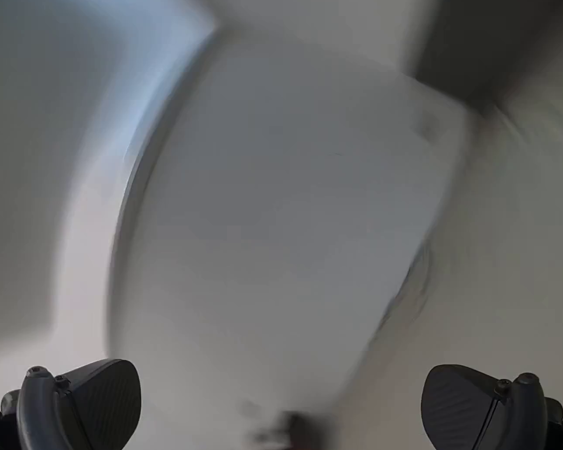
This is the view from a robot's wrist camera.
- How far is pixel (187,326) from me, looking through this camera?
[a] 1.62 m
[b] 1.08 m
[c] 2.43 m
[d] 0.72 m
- [a] 1.62 m
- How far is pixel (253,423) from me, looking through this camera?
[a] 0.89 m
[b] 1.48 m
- [b] 1.48 m
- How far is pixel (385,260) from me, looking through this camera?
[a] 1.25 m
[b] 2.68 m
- [a] 1.25 m
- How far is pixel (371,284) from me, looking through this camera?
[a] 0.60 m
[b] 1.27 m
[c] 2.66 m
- [b] 1.27 m
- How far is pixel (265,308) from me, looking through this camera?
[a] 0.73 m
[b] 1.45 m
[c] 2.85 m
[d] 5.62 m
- [b] 1.45 m
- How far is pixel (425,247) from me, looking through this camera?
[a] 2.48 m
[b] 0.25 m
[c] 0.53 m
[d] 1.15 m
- [d] 1.15 m
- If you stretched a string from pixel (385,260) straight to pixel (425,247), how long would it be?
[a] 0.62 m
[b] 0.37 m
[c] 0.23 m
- [c] 0.23 m
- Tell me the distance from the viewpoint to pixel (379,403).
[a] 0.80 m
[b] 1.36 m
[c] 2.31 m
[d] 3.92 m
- [a] 0.80 m
